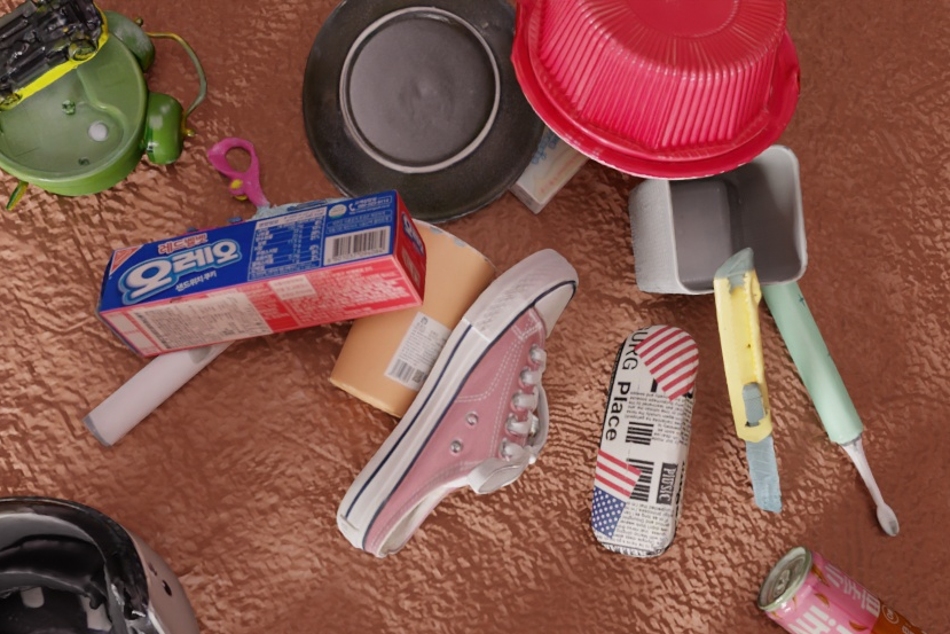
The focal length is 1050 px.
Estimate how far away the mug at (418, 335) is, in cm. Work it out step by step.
Opposite edges: (461, 240), (363, 402)
Actual size ≈ 13.0 cm
Apparent size = √((461 - 363)² + (402 - 240)²) = 189 px
Depth = focal length · actual size / apparent size = 1050 · 13.0 / 189 = 72.2 cm
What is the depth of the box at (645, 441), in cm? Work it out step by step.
Opposite edges: (661, 325), (627, 555)
Actual size ≈ 16.1 cm
Apparent size = √((661 - 627)² + (555 - 325)²) = 232 px
Depth = focal length · actual size / apparent size = 1050 · 16.1 / 232 = 72.9 cm
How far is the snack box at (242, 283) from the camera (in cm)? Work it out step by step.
Opposite edges: (97, 304), (423, 245)
Actual size ≈ 21.4 cm
Apparent size = √((423 - 97)² + (304 - 245)²) = 331 px
Depth = focal length · actual size / apparent size = 1050 · 21.4 / 331 = 67.9 cm
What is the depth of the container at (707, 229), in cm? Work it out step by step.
Opposite edges: (628, 217), (804, 217)
Actual size ≈ 12.2 cm
Apparent size = 804 - 628 = 176 px
Depth = focal length · actual size / apparent size = 1050 · 12.2 / 176 = 72.8 cm
